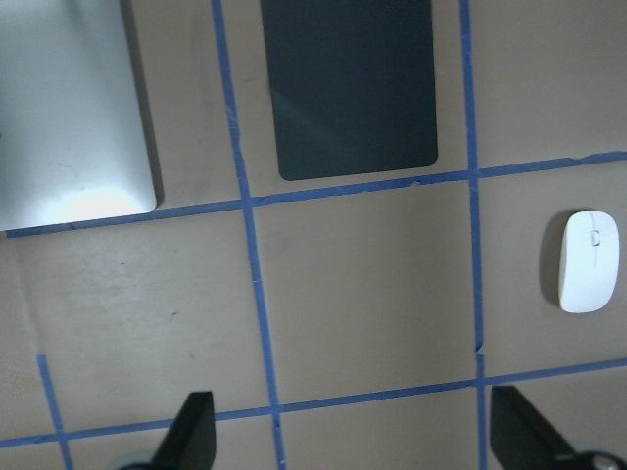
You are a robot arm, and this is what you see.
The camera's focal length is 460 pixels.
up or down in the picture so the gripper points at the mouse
Up.
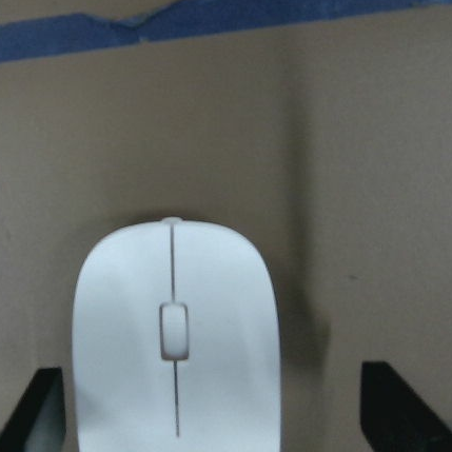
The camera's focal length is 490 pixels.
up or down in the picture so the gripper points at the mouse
Up.
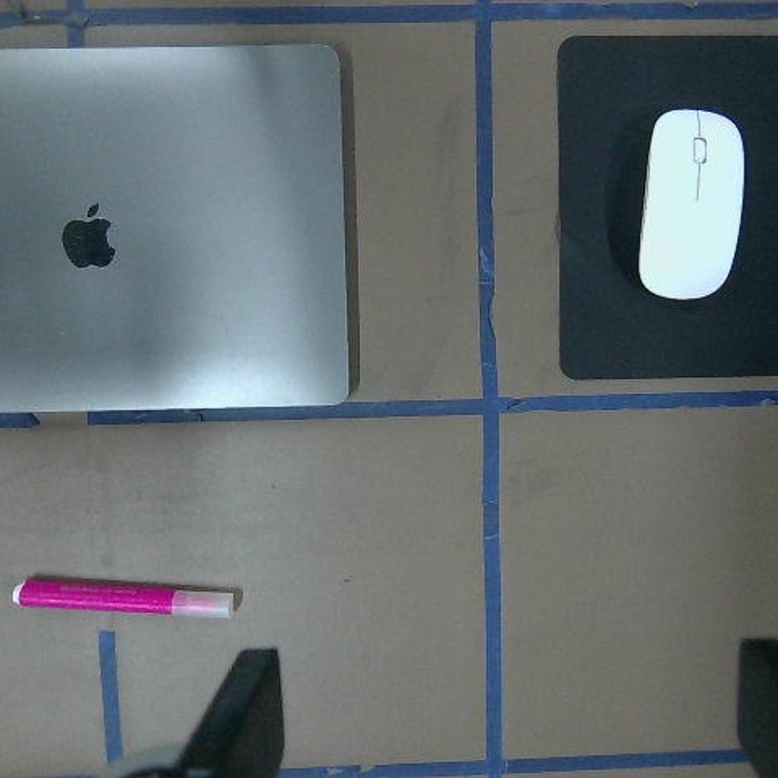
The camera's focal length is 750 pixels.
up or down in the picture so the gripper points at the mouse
Up.
